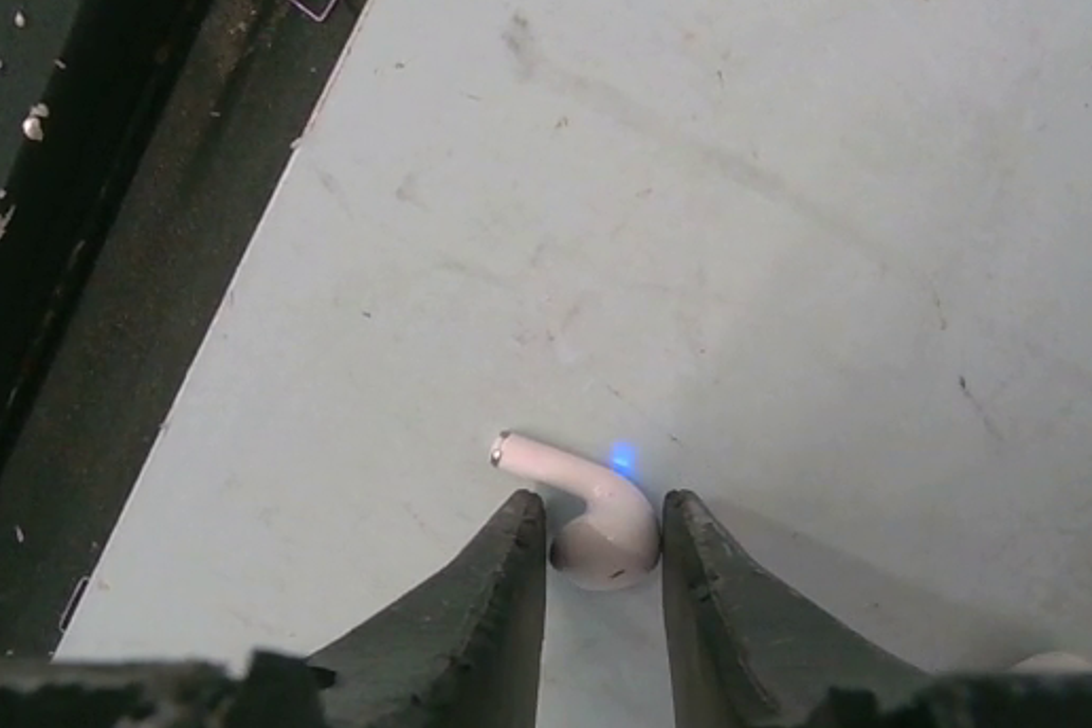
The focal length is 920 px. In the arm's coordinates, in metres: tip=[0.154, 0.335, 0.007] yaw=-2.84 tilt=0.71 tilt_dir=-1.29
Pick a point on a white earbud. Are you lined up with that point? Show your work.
White earbud: pixel (606, 547)
Where the gripper would land if it went straight down: (599, 510)
Error right in the image ≈ 0.000 m
Error up in the image ≈ -0.005 m
Image right, in the arm's axes = (cos(yaw), sin(yaw)) = (cos(-2.84), sin(-2.84)) = (-0.955, -0.297)
Image up, in the arm's axes = (-sin(yaw), cos(yaw)) = (0.297, -0.955)
Move = error right · image right + error up · image up = 0.000 · (-0.955, -0.297) + (-0.005) · (0.297, -0.955) = (-0.001, 0.005) m
New position = tip + move = (0.154, 0.335) + (-0.001, 0.005) = (0.153, 0.340) m
Length of the move = √((-0.001)² + 0.005²) = 0.005 m
Lined up (within 0.02 m)? 0.005 < 0.02, so yes
